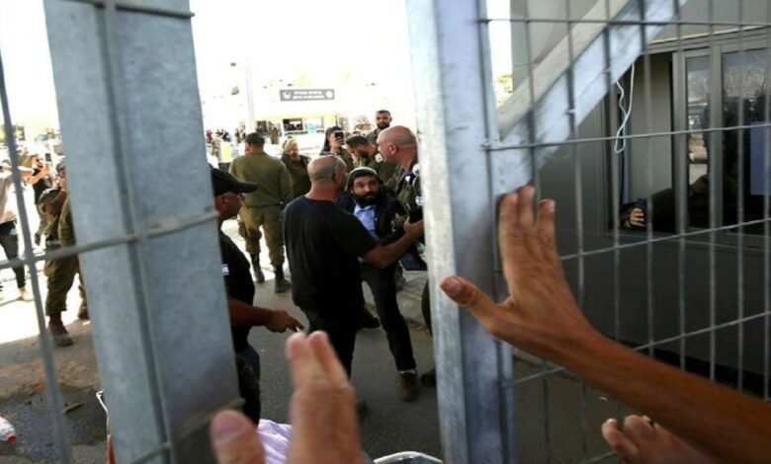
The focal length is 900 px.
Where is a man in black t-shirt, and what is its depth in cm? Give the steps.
Position in the image: (243, 292)
Edges: (225, 172), (259, 419)
Span in pixels = sqrt((259 - 225)^2 + (419 - 172)^2) = 249 px
Physical span: about 134.8 cm
Distance from the camera = focal length * physical span / span in pixels = 900 * 134.8 / 249 = 487.2 cm
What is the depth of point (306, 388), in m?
2.494
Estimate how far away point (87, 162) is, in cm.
254.6
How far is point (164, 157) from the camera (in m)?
2.568
